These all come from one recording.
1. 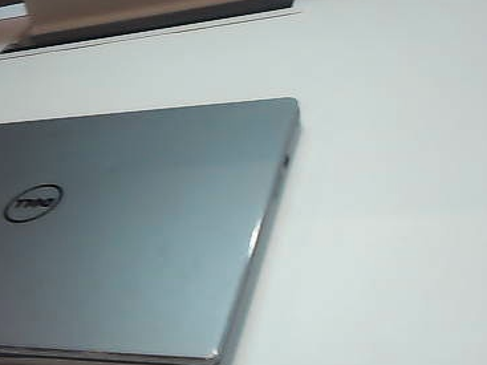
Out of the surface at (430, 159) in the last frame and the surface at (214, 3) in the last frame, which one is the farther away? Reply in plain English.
That's the surface at (214, 3) in the last frame.
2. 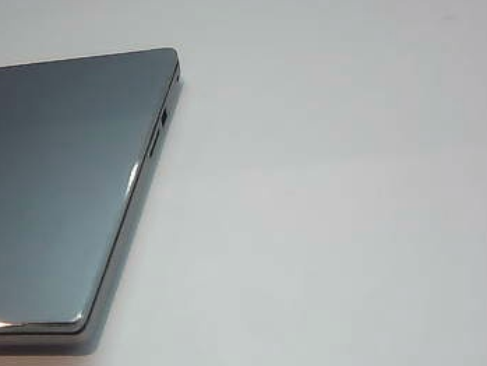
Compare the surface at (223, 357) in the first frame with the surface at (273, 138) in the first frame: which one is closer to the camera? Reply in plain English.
Looks like the surface at (223, 357) in the first frame.
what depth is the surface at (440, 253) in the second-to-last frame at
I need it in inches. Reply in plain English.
Around 12.2 in.
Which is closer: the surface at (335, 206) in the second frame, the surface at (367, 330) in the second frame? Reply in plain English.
It's the surface at (367, 330) in the second frame.
